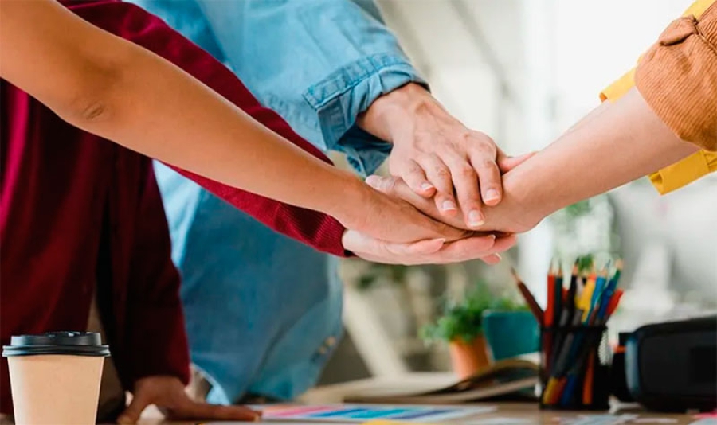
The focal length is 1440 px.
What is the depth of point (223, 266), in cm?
178.6
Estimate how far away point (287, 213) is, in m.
1.459
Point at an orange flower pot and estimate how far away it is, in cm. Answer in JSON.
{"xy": [468, 356], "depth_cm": 207.7}
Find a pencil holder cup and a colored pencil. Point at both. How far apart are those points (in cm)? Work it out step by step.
Pencil holder cup: at (574, 368), depth ≈ 169.9 cm
Colored pencil: at (528, 298), depth ≈ 175.4 cm
Difference across the image ≈ 9.3 cm
Depth difference = 175.4 − 169.9 = 5.5 cm
Total distance = √(difference across the image² + depth difference²) = √(9.3² + 5.5²) = 10.8 cm
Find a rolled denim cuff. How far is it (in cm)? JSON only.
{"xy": [356, 101], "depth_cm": 158.8}
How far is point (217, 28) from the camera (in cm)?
167.1
